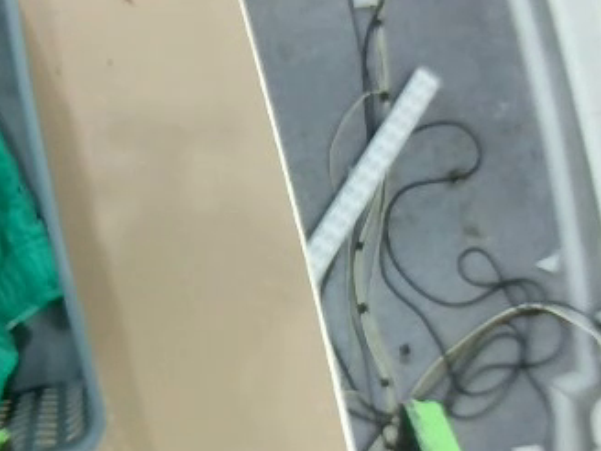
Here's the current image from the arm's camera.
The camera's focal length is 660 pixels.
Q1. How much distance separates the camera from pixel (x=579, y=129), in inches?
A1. 60.7 in

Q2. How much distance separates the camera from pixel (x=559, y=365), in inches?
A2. 61.9 in

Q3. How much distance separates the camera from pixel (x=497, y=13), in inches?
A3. 60.6 in

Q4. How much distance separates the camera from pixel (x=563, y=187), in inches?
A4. 62.1 in

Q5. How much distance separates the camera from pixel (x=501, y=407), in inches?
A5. 60.2 in

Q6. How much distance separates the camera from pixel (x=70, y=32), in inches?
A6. 15.9 in

